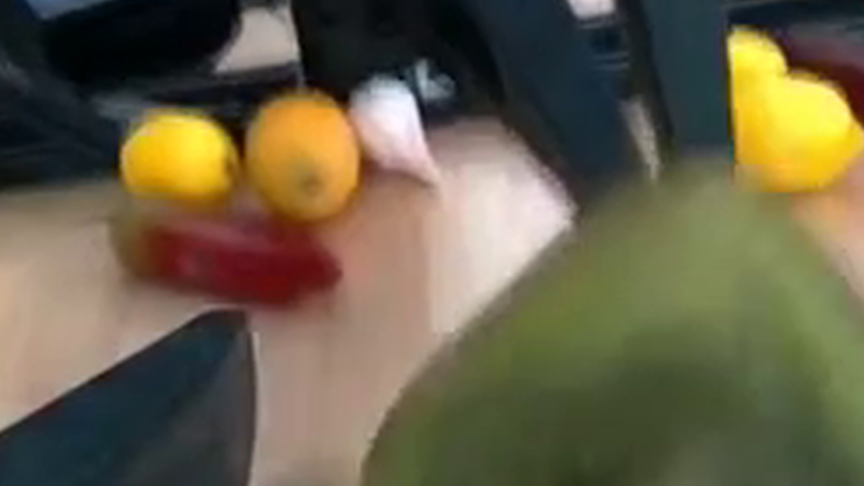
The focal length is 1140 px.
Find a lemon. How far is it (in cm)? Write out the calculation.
Pixel: (180, 155)
Endpoints: (125, 149), (239, 165)
Span in pixels = √((239 - 125)² + (165 - 149)²) = 115 px
Physical span ≈ 5.9 cm
Depth = focal length × physical span / span in pixels = 1140 × 5.9 / 115 = 58.5 cm
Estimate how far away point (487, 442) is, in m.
0.085
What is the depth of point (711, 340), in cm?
7.6
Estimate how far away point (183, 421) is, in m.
0.085
